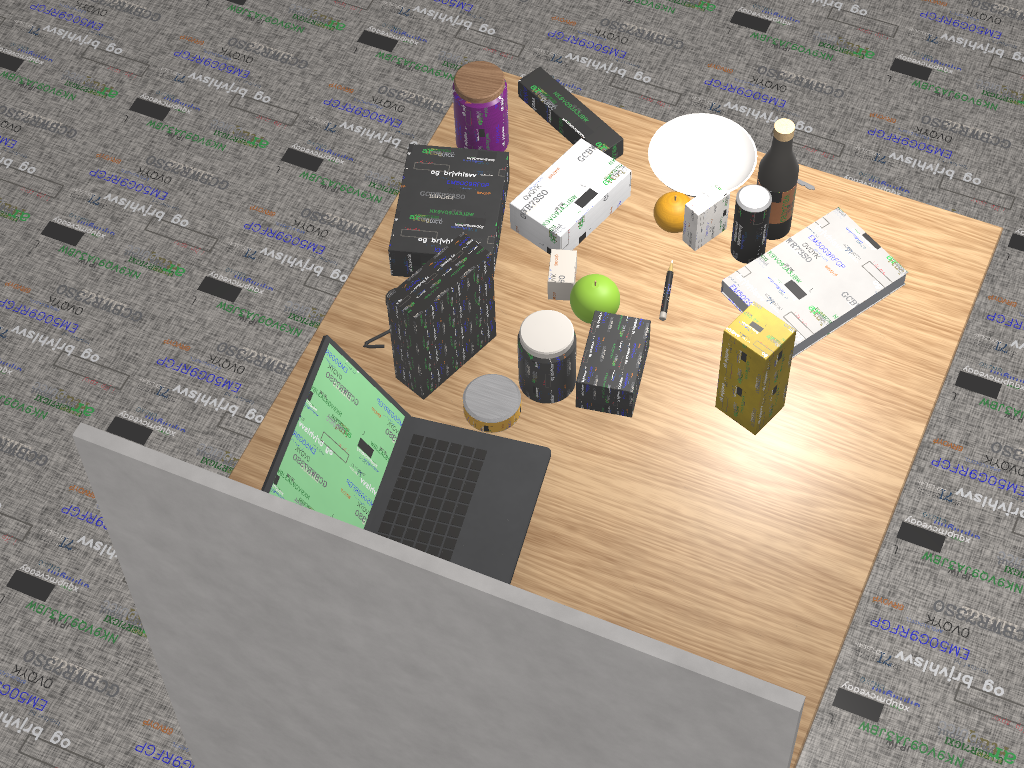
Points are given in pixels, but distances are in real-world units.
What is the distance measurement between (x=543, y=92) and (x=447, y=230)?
33.4 centimetres

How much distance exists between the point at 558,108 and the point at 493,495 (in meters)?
0.71

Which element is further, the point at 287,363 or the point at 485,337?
the point at 287,363

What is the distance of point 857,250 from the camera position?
312.3 cm

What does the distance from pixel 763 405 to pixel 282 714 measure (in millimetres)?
812

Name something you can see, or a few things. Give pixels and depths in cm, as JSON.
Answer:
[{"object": "can", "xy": [492, 403], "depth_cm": 297.6}]

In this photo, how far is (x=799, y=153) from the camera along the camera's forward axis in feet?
14.04

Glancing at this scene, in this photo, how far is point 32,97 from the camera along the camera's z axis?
4.41 meters

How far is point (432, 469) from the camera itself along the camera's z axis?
294.2 centimetres

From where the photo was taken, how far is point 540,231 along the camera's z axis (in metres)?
3.14

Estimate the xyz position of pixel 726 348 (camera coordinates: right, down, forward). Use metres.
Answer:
(0.300, -0.050, 2.872)

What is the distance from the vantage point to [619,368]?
2967 millimetres

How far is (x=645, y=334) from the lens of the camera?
9.842ft

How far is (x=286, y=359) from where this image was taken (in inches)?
158.12

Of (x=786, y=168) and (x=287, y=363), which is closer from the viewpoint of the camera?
(x=786, y=168)

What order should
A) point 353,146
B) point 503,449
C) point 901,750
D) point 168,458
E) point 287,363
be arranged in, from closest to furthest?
point 168,458, point 503,449, point 901,750, point 287,363, point 353,146

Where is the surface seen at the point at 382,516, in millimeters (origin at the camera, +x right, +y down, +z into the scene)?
(-183, 187, 2902)

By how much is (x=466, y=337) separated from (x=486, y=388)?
8.2 cm
